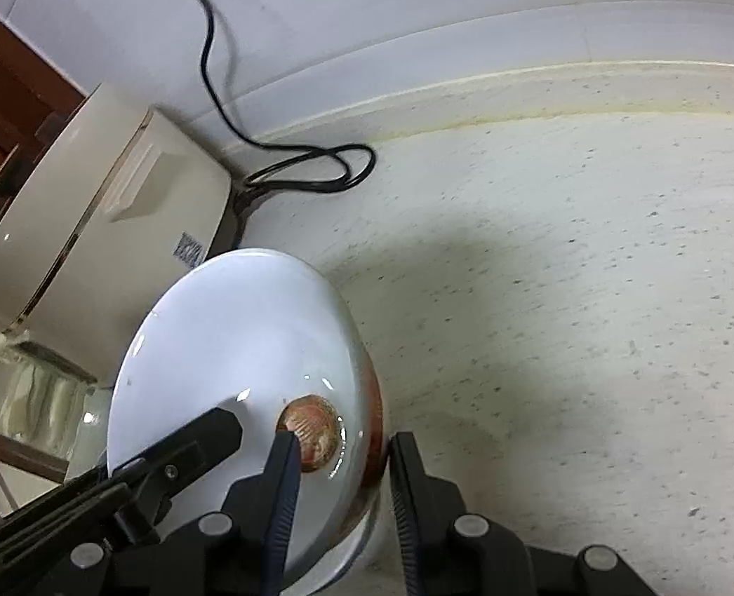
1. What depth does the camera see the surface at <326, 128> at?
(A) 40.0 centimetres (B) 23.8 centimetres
A
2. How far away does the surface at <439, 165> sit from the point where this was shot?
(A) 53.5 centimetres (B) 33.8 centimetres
B
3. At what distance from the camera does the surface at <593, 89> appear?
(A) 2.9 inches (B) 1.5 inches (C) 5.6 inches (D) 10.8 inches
D
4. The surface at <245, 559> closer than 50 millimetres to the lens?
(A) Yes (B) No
B
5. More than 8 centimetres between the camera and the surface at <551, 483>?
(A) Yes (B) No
A
